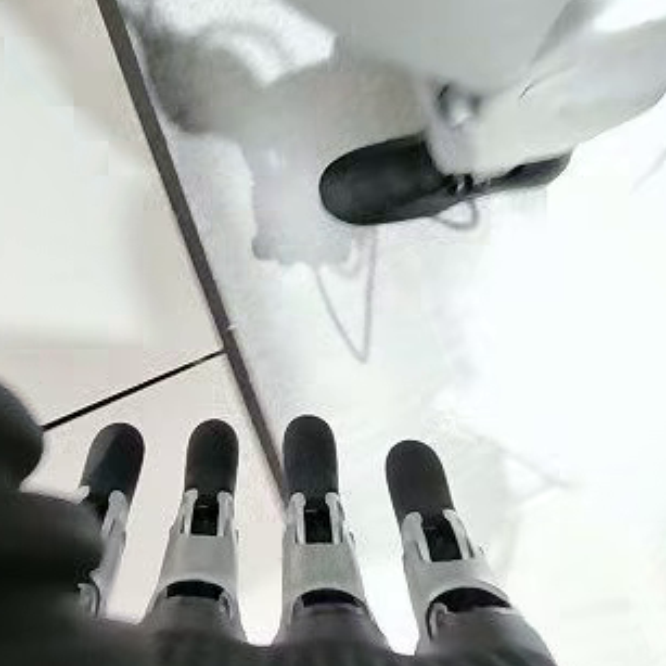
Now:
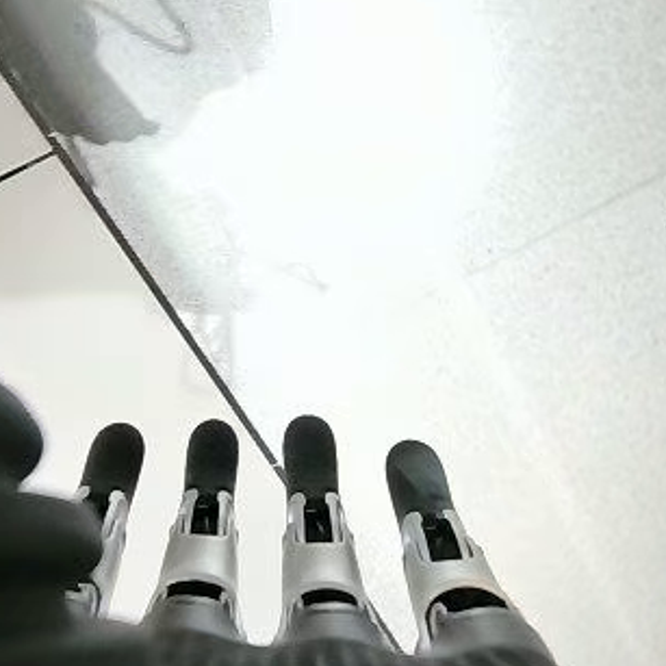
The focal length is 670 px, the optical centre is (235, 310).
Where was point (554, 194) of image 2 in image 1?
out of view
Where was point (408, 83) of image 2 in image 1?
[626, 360]
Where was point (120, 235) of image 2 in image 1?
[269, 441]
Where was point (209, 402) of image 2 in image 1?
hidden
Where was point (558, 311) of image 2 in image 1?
out of view
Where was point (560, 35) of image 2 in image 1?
out of view
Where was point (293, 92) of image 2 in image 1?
[484, 341]
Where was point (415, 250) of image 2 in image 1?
[611, 553]
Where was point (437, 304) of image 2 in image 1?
[633, 630]
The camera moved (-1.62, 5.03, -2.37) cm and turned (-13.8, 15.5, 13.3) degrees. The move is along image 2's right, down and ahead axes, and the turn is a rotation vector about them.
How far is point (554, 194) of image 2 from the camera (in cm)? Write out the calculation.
In image 1: out of view, so can't triangulate
Depth by eye ≈ 61.9 cm
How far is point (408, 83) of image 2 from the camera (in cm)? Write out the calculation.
In image 1: (626, 360)
Lens distortion: too large to triangulate
Depth by eye ≈ 58.6 cm
